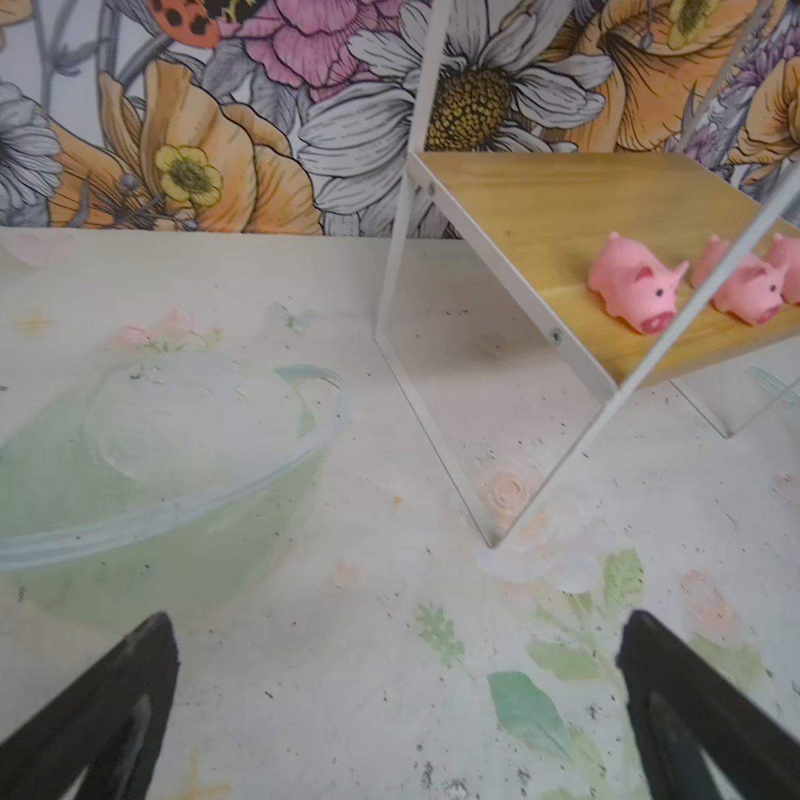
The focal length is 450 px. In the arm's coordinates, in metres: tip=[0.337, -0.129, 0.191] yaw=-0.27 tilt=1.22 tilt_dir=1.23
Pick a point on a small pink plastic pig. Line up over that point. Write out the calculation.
Small pink plastic pig: pixel (633, 281)
Going straight down, the gripper lands at: (326, 757)
Error right in the image ~ 0.110 m
Error up in the image ~ 0.146 m
Image right, in the arm's axes = (cos(yaw), sin(yaw)) = (cos(-0.27), sin(-0.27)) = (0.964, -0.267)
Image up, in the arm's axes = (-sin(yaw), cos(yaw)) = (0.267, 0.964)
Move = error right * image right + error up * image up = 0.110 * (0.964, -0.267) + 0.146 * (0.267, 0.964) = (0.145, 0.111) m
New position = tip + move = (0.337, -0.129) + (0.145, 0.111) = (0.482, -0.018) m
Length of the move = sqrt(0.145**2 + 0.111**2) = 0.183 m
Lined up before the move (within 0.02 m)? 0.183 >= 0.02, so no
